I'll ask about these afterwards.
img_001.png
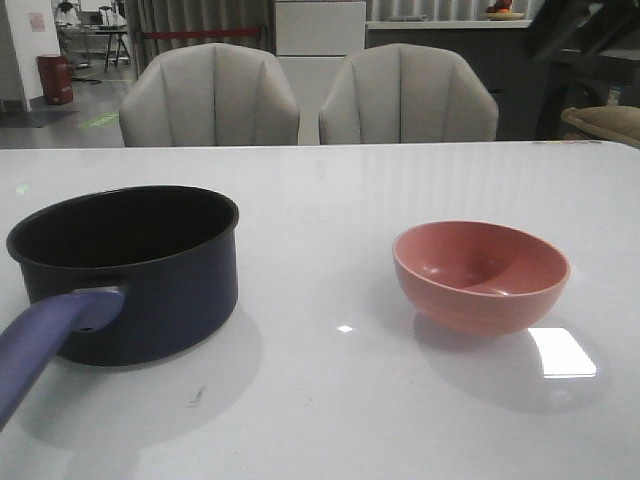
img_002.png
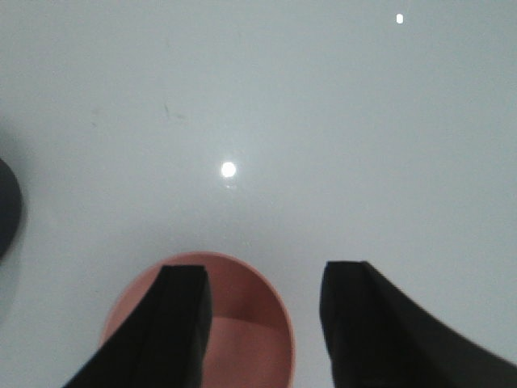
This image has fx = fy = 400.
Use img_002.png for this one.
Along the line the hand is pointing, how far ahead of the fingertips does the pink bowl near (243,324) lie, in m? 0.155
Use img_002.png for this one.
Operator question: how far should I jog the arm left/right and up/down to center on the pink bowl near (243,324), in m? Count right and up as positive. -0.014, -0.140
